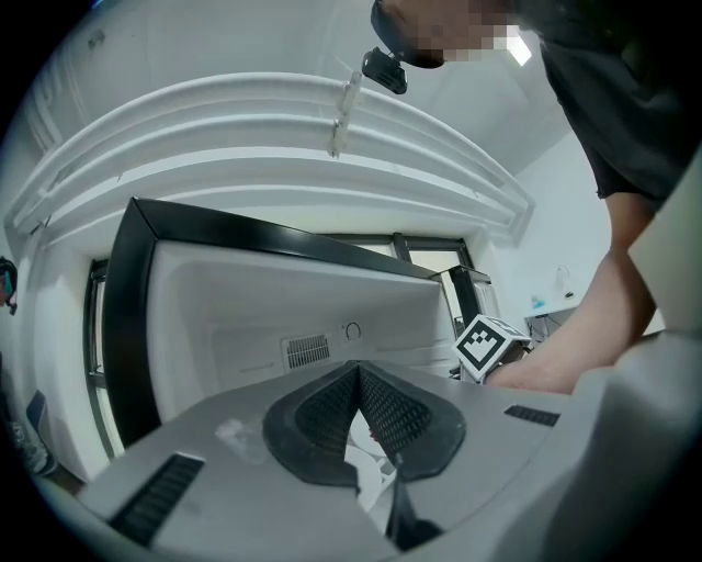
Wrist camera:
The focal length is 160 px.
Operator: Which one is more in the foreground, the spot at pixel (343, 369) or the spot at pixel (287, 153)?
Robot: spot at pixel (343, 369)
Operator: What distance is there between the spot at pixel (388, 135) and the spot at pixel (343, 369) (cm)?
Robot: 102.6
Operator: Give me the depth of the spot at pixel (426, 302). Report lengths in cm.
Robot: 32.3
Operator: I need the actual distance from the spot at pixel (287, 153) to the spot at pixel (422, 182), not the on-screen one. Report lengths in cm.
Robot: 91.1
